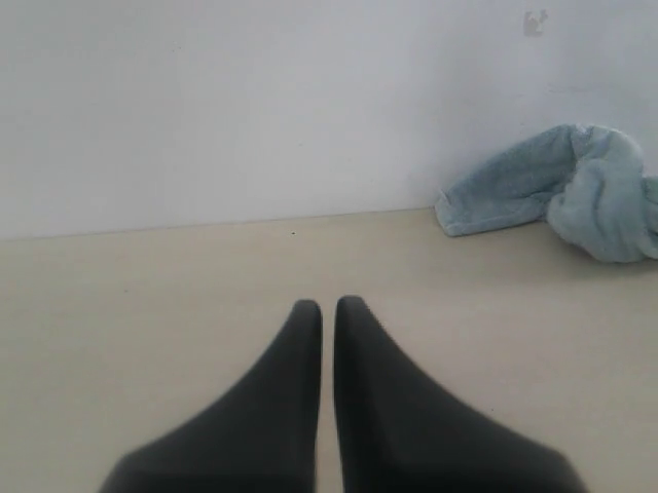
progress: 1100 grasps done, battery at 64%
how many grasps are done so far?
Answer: 1100 grasps
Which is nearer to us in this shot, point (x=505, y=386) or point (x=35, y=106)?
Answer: Checking point (x=505, y=386) against point (x=35, y=106), the one with less depth is point (x=505, y=386).
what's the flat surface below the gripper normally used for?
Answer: putting things on or working at
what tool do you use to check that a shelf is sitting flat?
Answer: a spirit level
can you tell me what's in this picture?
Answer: a crumpled blue-grey cloth lies on the right of a pale tabletop against a white wall, with two dark gripper fingers in the foreground.
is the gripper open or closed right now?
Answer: it's almost closed, with just a thin gap between the fingers.
